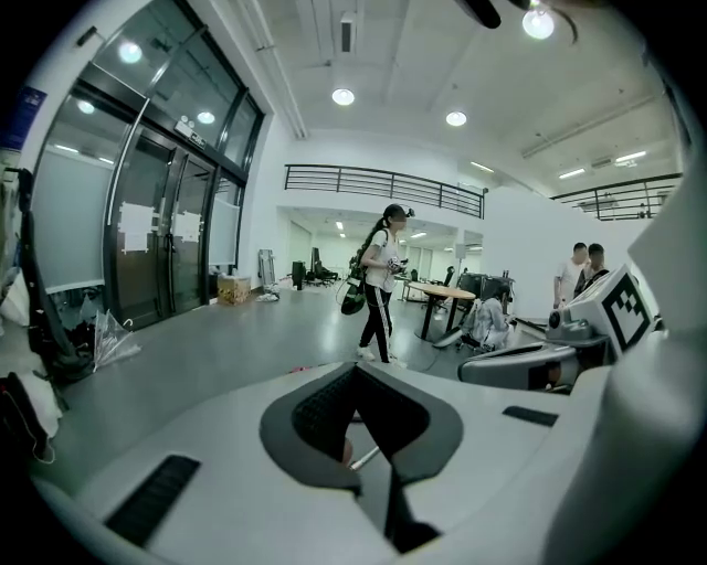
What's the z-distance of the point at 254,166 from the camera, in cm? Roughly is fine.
Its depth is about 310 cm.
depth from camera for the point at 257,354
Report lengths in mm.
1528 mm from the camera.
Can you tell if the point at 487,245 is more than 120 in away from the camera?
yes
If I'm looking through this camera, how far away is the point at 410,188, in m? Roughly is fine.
4.39 m or so.
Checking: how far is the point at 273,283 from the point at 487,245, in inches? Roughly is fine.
Best guess: 251 in.
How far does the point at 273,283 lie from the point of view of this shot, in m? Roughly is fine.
Looks like 4.34 m.
